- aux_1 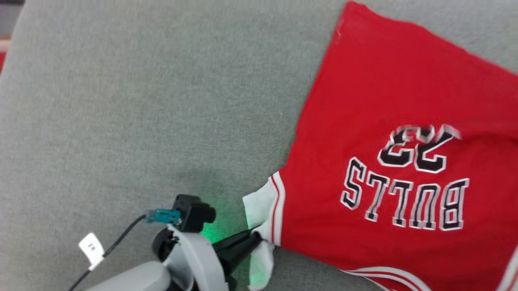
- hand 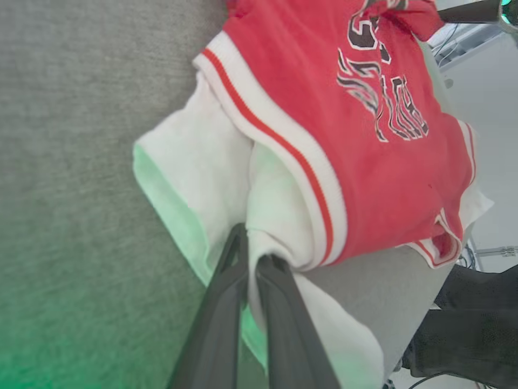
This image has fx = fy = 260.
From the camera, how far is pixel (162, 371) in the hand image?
I'd say 8.0 centimeters.
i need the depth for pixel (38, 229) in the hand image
Depth: 6.7 centimeters.
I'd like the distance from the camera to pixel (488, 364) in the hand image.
I'd say 45.7 centimeters.
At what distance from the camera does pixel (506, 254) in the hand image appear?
It's 110.4 centimeters away.
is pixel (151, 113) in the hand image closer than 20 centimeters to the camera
Yes
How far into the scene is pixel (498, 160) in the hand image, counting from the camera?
Around 110.5 centimeters.
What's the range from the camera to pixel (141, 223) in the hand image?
Pixel (141, 223) in the hand image sits about 8.4 centimeters away.
